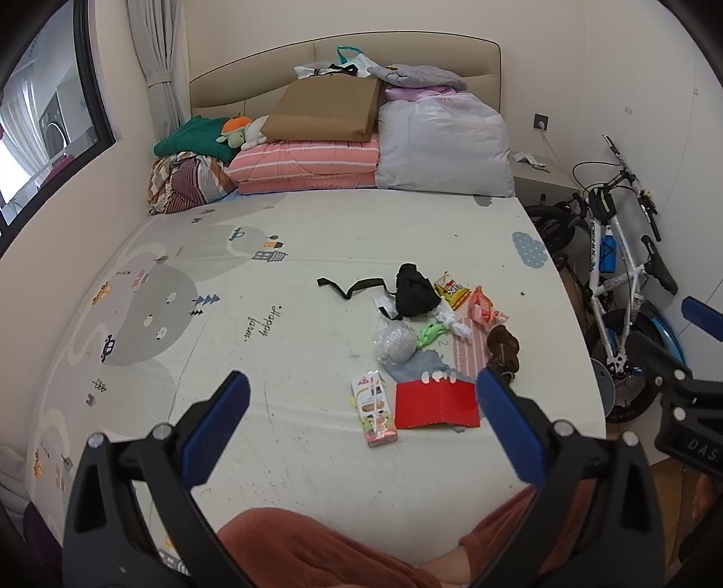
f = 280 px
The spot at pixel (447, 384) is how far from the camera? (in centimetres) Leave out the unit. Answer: 44
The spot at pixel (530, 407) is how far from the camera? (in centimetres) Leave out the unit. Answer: 8
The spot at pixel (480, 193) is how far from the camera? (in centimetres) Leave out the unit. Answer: 89
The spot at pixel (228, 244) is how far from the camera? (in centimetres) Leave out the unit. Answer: 82
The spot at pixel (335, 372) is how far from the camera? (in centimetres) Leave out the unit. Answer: 51
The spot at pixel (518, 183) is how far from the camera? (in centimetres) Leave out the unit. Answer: 108
